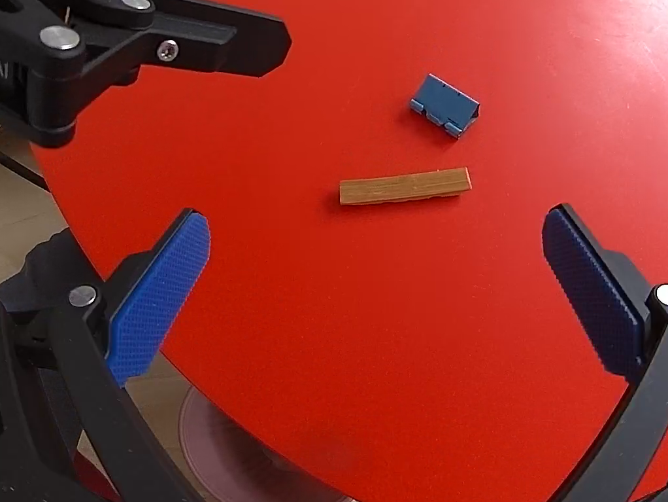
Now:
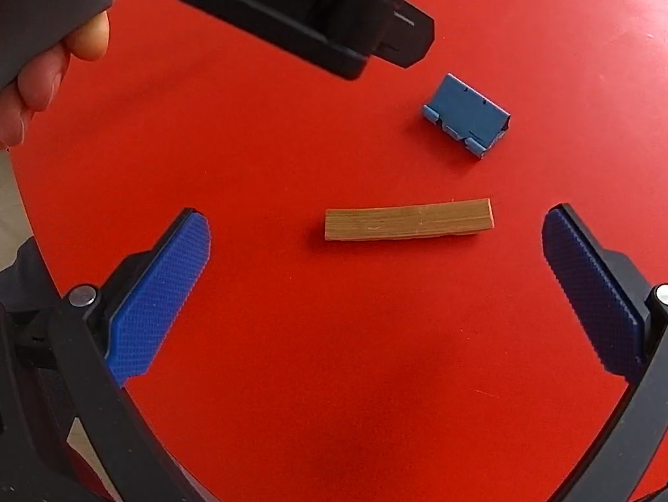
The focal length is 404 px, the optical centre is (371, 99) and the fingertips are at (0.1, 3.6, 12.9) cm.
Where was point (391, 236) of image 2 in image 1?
[392, 198]
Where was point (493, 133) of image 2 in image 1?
[466, 119]
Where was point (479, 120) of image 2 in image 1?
[455, 109]
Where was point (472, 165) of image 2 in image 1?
[451, 144]
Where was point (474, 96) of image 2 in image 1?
[450, 90]
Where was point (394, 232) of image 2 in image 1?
[394, 195]
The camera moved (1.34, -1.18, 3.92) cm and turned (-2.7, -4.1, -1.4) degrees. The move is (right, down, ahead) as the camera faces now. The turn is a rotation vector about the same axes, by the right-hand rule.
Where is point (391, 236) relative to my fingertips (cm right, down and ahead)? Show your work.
Match in image 1: (392, 198)
Lens distortion: small
Without the rotation = (392, 198) rotated by (2.7, 4.1, 1.4) degrees = (419, 179)
Shift in y = 179 - 236 = -57 px
Pixels from centre = 179 - 99 = 80 px
Depth = (focal length * move down - pixels from centre * move ahead) / shift = (404 * (-1.18) - 80 * 3.92) / (-57) = (-476.72 - 313.6) / (-57) = -790.32 / (-57) = 13.9 cm
Right of the camera ≈ 0.7 cm
Down from the camera ≈ 4.9 cm
Offset = (right, down, depth) - fingertips = (0.7, 4.9, 13.9) - (0.1, 3.6, 12.9) = (0.6, 1.3, 1.0) cm
Between the fingers? maybe
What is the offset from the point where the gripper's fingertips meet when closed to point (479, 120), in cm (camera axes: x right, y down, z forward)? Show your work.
Match in image 1: (455, 109)
Lens distortion: small
Without the rotation = (455, 109) rotated by (2.7, 4.1, 1.4) degrees = (486, 92)
Shift in y = 92 - 120 = -28 px
Pixels from centre = 92 - 99 = -7 px
Depth = (focal length * move down - pixels from centre * move ahead) / shift = (404 * (-1.18) - (-7) * 3.92) / (-28) = (-476.72 - (-27.44)) / (-28) = -449.28 / (-28) = 16.0 cm
Right of the camera = (x - centre x) * depth / focal length = (479 - 371) * 16.0 / 404 = 4.3 cm
Down from the camera = (y - centre y) * depth / focal length = (120 - 99) * 16.0 / 404 = 0.8 cm
Offset = (right, down, depth) - fingertips = (4.3, 0.8, 16.0) - (0.1, 3.6, 12.9) = (4.2, -2.8, 3.1) cm
Between the fingers? no
